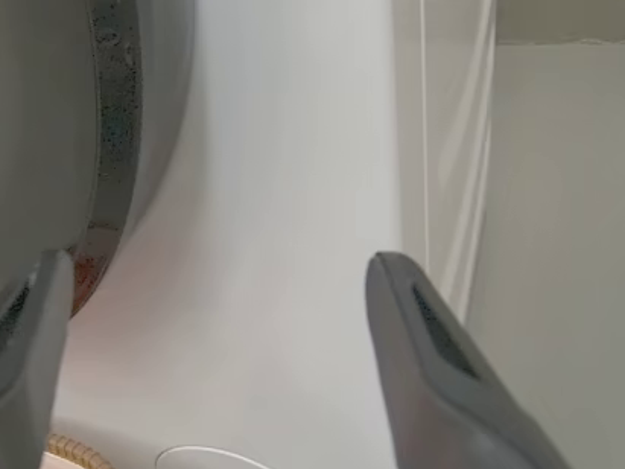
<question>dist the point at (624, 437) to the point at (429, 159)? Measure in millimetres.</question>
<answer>352 millimetres</answer>
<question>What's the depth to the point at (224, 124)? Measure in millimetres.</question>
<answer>287 millimetres</answer>
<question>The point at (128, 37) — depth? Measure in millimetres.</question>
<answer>223 millimetres</answer>
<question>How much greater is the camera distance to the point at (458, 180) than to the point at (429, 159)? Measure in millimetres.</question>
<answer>144 millimetres</answer>
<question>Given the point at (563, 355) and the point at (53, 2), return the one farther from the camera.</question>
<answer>The point at (563, 355)</answer>
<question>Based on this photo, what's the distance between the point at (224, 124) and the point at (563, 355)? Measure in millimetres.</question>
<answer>449 millimetres</answer>
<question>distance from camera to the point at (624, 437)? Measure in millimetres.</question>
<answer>589 millimetres</answer>
